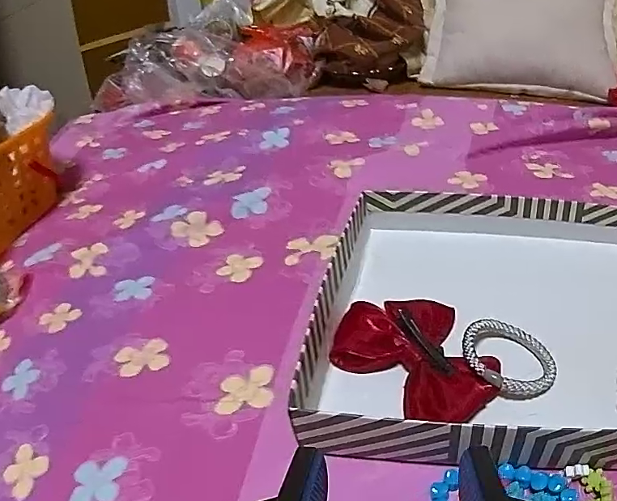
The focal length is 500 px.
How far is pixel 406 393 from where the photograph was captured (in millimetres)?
249

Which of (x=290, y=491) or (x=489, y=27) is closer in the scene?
(x=290, y=491)

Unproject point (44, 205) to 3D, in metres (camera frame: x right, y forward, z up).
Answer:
(-0.343, 0.583, 0.070)

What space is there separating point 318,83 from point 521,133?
0.549 m

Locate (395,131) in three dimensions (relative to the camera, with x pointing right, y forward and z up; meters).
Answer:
(0.106, 0.621, 0.154)

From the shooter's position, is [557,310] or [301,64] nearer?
[557,310]

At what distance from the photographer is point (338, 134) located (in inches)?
24.85

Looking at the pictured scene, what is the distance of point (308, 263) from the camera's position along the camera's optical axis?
0.392 metres

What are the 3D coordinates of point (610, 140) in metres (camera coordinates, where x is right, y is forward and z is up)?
(0.385, 0.559, 0.161)

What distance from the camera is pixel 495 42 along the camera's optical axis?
0.874 meters

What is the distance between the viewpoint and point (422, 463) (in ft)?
0.749

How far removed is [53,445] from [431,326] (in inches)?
9.98

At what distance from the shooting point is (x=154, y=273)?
41.8 centimetres

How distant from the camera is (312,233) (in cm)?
43.1

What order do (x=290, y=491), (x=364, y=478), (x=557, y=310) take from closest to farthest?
(x=290, y=491), (x=364, y=478), (x=557, y=310)

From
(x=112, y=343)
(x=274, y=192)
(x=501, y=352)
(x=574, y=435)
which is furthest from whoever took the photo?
(x=274, y=192)

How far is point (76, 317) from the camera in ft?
1.261

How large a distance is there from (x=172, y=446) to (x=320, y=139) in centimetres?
44.9

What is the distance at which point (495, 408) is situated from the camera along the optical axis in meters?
0.247

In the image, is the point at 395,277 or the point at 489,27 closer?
the point at 395,277

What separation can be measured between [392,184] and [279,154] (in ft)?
0.578

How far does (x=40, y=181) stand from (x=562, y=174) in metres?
0.614

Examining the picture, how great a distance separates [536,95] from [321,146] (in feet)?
1.663
